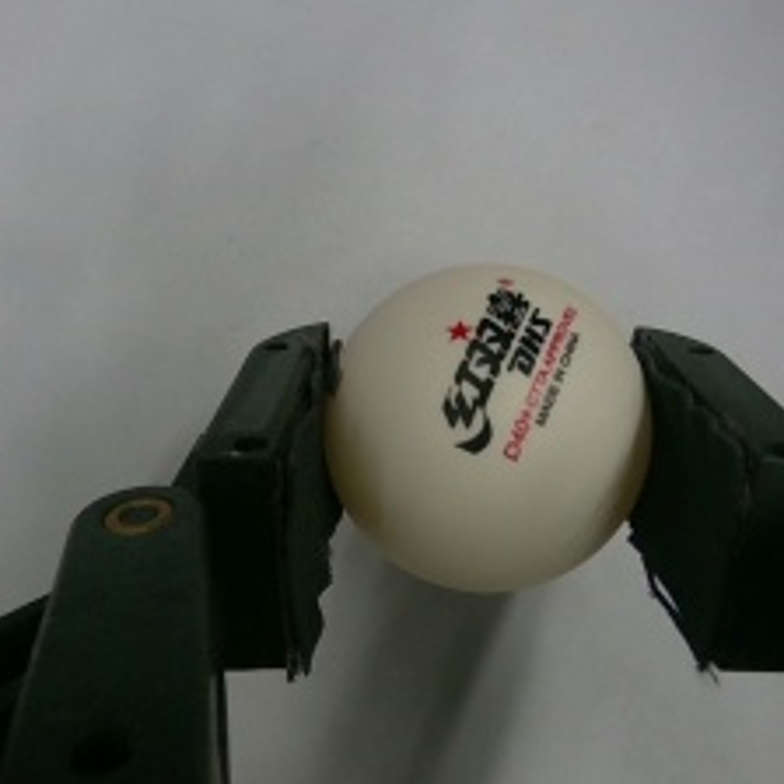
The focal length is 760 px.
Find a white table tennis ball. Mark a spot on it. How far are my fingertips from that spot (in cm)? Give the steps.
Where the fingertips would meet: pixel (474, 414), depth ≈ 11.4 cm
White table tennis ball: pixel (488, 421), depth ≈ 7.1 cm
Ahead = object depth - fingertip depth = 7.1 - 11.4 = -4.3 cm
Right of the fingertips ≈ -0.2 cm
Down from the fingertips ≈ -0.2 cm
Straight-line distance = sqrt(ahead^2 + right^2 + down^2) = sqrt((-4.3)^2 + (-0.2)^2 + (-0.2)^2) = 4.3 cm
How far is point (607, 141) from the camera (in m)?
0.15
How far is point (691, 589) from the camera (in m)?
0.07
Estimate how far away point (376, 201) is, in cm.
14.7
